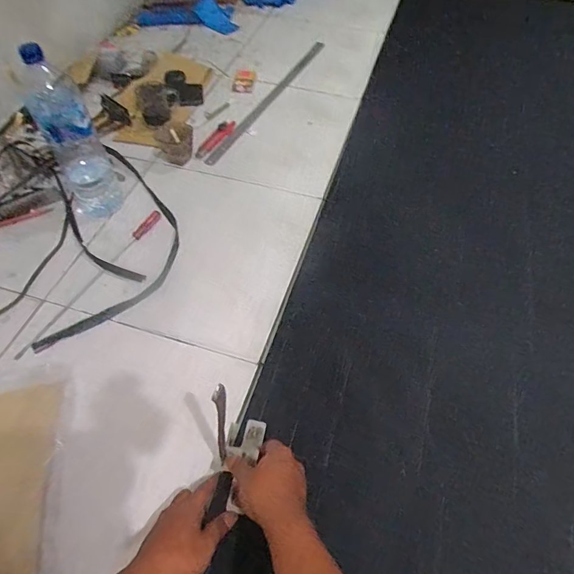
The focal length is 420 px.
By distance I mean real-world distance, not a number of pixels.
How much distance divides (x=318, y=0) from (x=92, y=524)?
1622mm

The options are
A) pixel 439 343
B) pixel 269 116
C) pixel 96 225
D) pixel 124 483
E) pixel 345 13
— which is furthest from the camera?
pixel 345 13

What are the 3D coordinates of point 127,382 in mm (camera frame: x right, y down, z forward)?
(-243, 145, 642)

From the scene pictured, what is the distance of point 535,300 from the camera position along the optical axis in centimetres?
66.1

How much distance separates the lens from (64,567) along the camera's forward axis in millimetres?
499

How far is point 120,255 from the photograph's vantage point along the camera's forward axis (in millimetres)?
796

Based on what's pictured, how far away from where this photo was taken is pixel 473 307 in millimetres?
672

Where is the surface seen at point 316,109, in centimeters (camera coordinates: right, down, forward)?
(7.5, -44.9, 106.5)

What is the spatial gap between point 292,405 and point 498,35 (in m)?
1.624

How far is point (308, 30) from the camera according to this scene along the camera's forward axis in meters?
1.309

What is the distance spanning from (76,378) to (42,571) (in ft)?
0.800

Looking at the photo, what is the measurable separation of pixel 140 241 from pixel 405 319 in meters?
0.518

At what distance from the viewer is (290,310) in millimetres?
694

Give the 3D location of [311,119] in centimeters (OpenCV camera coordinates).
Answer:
(6.1, -42.4, 106.7)

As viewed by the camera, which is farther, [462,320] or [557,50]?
[557,50]

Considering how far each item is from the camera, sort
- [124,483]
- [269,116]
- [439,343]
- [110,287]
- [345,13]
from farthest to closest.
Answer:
[345,13] → [269,116] → [110,287] → [439,343] → [124,483]

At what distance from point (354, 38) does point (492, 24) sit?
612mm

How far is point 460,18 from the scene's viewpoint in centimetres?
152.4

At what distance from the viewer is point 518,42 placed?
5.075 ft

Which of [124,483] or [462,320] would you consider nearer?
[124,483]

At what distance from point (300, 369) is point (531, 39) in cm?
161.4

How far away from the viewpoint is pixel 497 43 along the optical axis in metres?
1.547

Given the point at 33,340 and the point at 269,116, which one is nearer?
the point at 33,340
